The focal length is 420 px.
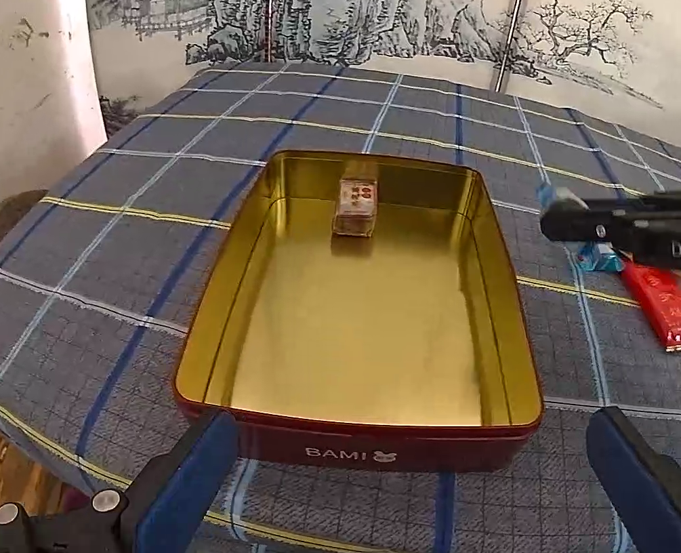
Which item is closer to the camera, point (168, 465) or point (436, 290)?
point (168, 465)

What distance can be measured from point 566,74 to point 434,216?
0.635 m

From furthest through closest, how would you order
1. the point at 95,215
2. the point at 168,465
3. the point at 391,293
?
the point at 95,215, the point at 391,293, the point at 168,465

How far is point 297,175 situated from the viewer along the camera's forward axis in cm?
35.4

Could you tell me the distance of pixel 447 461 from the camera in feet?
0.615

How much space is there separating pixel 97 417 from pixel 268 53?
2.671 ft

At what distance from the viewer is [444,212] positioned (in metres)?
0.364

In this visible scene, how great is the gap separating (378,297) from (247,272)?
0.096 m

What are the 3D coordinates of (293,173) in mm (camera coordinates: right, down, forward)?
(-43, -88, 353)

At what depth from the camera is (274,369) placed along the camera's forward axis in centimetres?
24.6

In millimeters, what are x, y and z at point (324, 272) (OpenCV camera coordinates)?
(-12, -3, 309)

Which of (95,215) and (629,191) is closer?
(95,215)

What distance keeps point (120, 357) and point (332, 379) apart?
144mm

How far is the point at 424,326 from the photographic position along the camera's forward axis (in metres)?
0.273

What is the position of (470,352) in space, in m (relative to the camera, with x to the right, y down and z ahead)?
(0.083, 0.049, 0.257)

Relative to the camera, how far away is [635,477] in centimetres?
6.5

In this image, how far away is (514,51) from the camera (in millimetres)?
714

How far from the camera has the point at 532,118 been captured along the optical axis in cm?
58.4

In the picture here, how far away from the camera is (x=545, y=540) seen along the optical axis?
0.535ft

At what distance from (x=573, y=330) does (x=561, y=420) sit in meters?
0.081

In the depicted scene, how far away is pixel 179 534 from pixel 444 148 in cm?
47.2

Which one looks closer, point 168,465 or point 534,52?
point 168,465

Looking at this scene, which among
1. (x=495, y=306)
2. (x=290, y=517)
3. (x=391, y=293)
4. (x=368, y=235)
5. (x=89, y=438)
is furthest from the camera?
(x=368, y=235)
